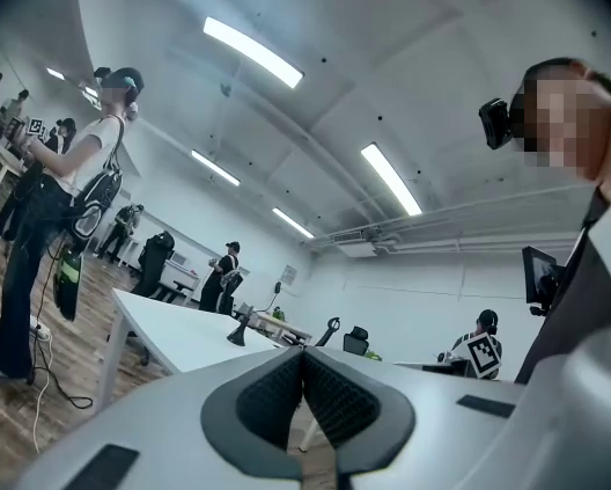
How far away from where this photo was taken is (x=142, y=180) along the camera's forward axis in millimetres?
3520

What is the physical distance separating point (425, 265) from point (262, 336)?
324.5 centimetres

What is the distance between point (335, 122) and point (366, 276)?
10.689 feet

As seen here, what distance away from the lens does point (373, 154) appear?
1866 millimetres

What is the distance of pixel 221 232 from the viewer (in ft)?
15.115

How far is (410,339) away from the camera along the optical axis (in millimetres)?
2485

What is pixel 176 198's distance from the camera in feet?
13.170

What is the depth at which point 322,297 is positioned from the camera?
4803 millimetres

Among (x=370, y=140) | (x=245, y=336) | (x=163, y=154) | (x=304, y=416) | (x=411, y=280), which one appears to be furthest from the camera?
(x=163, y=154)

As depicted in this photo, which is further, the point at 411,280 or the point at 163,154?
the point at 163,154

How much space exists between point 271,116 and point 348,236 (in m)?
2.946

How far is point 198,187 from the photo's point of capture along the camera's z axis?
4362 millimetres

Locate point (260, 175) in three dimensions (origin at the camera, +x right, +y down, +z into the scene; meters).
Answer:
(-1.080, -1.720, 4.106)

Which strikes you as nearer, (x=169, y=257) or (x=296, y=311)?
(x=169, y=257)

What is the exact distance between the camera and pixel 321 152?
2979 mm

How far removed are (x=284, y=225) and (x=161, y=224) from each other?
3448 millimetres

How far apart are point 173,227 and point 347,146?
14.723 ft

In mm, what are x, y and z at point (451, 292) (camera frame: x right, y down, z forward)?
(2447, 745, 2378)

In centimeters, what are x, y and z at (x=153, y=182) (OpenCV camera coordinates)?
(-403.7, -176.1, 367.7)

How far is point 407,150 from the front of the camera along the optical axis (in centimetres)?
237.5

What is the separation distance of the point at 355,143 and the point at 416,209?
1.441 meters

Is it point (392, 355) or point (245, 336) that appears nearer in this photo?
point (245, 336)

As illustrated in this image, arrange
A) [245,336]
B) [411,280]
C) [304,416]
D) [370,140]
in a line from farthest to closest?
1. [411,280]
2. [370,140]
3. [304,416]
4. [245,336]
